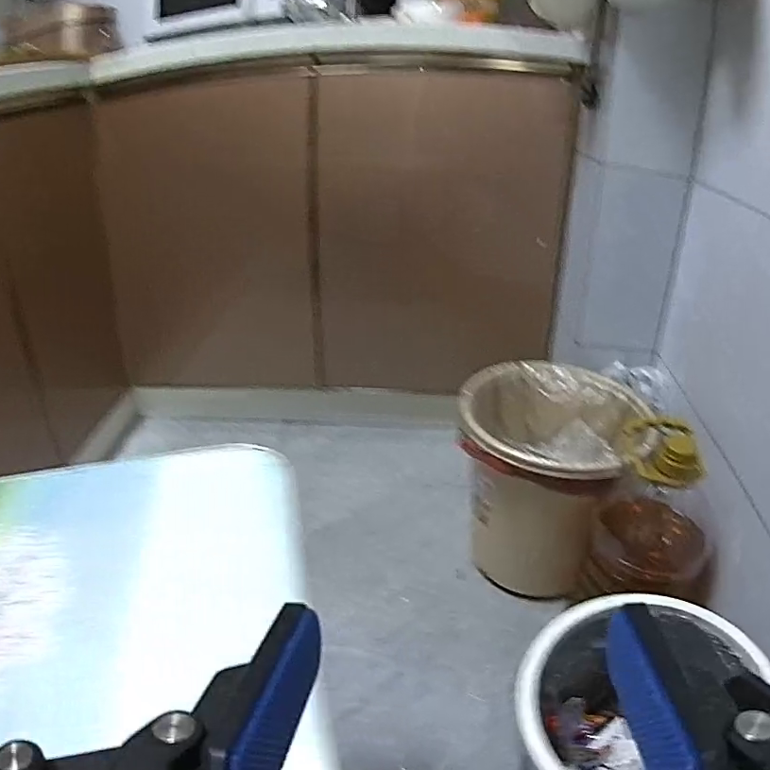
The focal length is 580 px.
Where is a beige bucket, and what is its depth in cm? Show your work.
Location: (539, 422)
Edges: (480, 570), (572, 367)
Span in pixels = sqrt((572 - 480)^2 + (570 - 367)^2) = 223 px
Actual span ≈ 34.6 cm
Depth = focal length * actual span / span in pixels = 580 * 34.6 / 223 = 90.0 cm
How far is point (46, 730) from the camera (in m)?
0.193
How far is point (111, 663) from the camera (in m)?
0.229
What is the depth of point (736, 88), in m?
0.593
